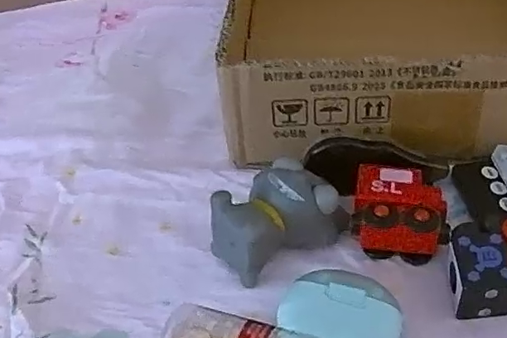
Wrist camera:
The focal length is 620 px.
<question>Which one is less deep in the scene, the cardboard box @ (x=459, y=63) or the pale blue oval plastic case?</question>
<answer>Measured from the camera, the closer of the cardboard box @ (x=459, y=63) and the pale blue oval plastic case is the pale blue oval plastic case.</answer>
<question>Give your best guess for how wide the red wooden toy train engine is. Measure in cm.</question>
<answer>The span of the red wooden toy train engine from edge to edge is 4.9cm.</answer>
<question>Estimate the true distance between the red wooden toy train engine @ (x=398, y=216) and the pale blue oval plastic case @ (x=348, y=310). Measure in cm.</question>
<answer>The distance separating the red wooden toy train engine @ (x=398, y=216) and the pale blue oval plastic case @ (x=348, y=310) is roughly 6.2cm.</answer>
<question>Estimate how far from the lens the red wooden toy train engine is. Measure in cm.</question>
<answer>The image puts the red wooden toy train engine at a depth of 31.9cm.</answer>
